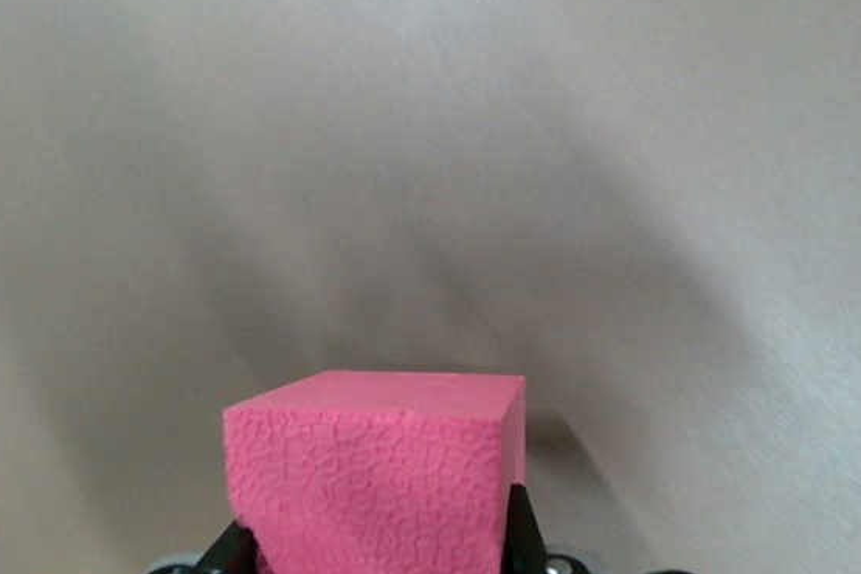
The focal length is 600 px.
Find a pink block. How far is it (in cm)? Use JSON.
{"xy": [369, 478], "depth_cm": 12.3}
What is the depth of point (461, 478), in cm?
11.9
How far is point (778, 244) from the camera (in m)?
0.170
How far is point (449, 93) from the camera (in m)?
0.203
